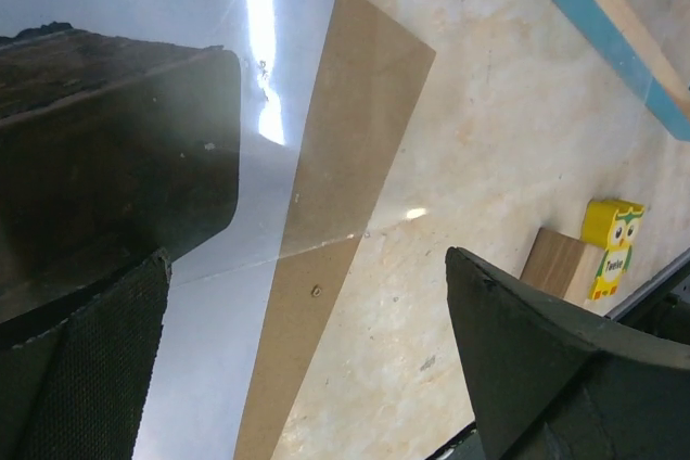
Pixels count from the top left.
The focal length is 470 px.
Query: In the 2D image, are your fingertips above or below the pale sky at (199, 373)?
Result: Above
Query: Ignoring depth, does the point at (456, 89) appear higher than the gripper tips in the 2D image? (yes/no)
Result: Yes
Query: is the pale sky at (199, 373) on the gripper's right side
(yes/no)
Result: No
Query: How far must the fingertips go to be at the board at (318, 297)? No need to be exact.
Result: roughly 6 cm
